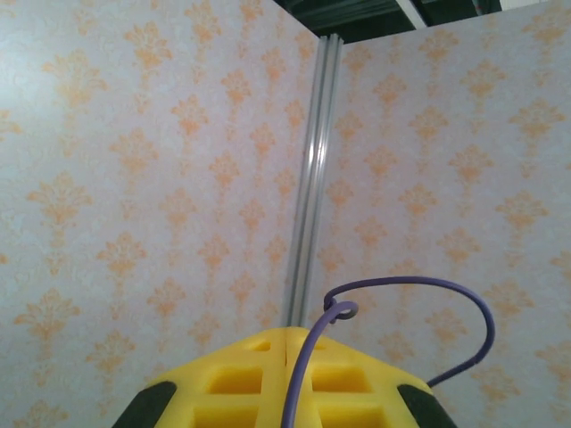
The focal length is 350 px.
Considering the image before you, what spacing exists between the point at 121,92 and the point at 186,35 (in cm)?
12.0

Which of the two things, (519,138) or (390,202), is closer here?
(519,138)

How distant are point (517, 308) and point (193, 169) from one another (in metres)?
0.48

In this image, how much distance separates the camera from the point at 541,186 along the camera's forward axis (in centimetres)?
46.7

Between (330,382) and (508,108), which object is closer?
(330,382)

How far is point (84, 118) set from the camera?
0.37m

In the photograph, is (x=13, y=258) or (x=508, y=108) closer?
(x=13, y=258)

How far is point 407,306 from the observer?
56.8cm

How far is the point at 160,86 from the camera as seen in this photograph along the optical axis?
426 millimetres

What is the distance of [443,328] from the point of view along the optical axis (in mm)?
533

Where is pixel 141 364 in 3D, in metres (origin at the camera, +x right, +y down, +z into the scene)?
(-0.185, 0.197, 0.460)

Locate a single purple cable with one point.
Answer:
(420,281)

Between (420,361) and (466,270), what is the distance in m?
0.16

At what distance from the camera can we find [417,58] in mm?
574

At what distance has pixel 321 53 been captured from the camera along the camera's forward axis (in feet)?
2.15

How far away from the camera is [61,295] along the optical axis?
37.3cm

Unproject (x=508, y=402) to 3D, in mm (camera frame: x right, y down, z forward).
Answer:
(313, 258, 478)

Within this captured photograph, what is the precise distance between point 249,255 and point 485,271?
35.9 centimetres
